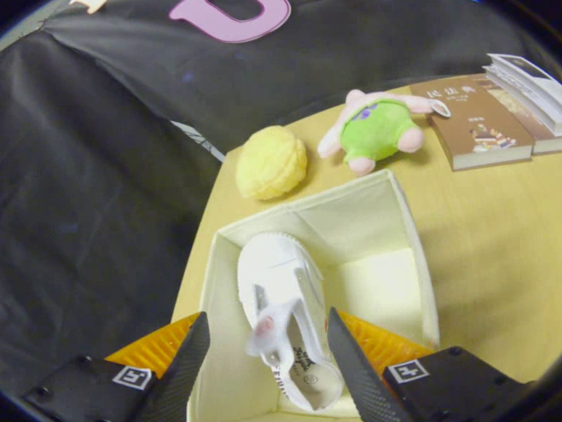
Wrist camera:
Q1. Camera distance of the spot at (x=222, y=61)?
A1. Approx. 56.7 centimeters

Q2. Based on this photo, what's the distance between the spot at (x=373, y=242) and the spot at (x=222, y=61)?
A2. Approx. 69.4 centimeters

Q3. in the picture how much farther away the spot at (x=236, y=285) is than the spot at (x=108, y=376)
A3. Approx. 20.9 centimeters

